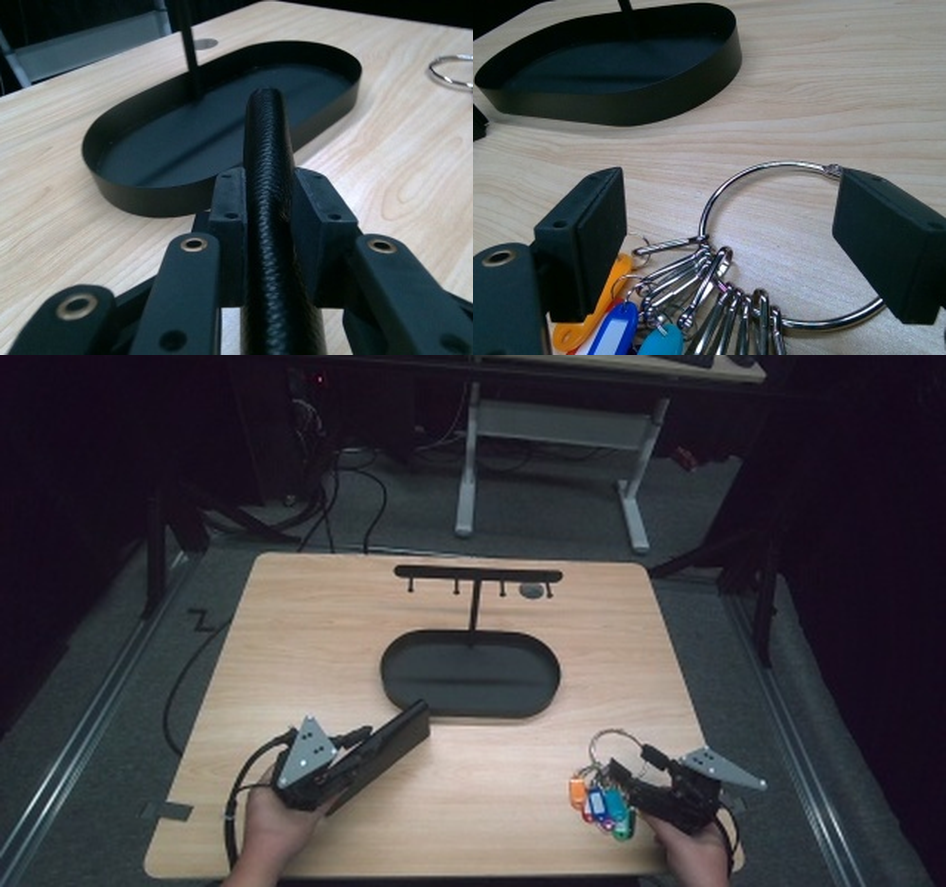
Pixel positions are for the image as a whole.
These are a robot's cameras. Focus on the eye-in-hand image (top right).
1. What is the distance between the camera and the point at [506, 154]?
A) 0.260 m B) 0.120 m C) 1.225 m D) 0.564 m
A)
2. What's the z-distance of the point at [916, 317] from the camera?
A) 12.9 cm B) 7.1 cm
B)
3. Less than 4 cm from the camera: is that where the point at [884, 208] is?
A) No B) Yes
A)
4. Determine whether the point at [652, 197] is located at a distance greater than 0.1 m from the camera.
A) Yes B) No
A)
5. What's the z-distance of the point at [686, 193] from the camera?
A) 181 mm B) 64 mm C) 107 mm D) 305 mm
A)
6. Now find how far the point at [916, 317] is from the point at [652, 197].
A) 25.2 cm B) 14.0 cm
B)
